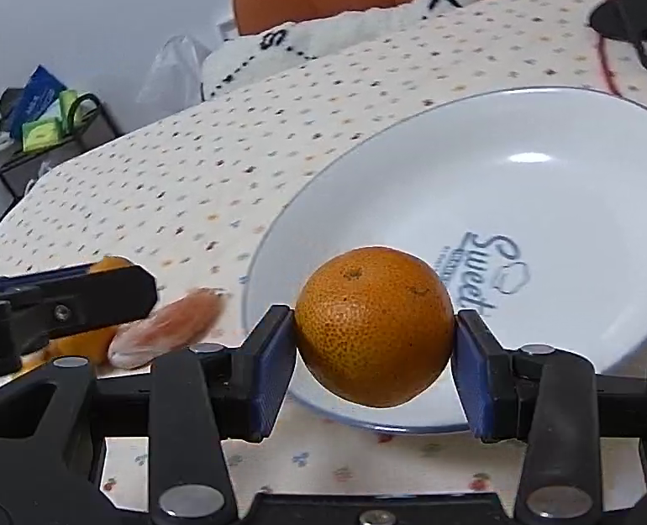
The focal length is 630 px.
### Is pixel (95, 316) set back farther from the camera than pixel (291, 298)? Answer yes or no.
No.

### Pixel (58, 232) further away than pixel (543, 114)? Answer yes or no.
Yes.

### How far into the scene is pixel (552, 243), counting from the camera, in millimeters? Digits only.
269

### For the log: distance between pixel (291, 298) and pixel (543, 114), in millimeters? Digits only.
156

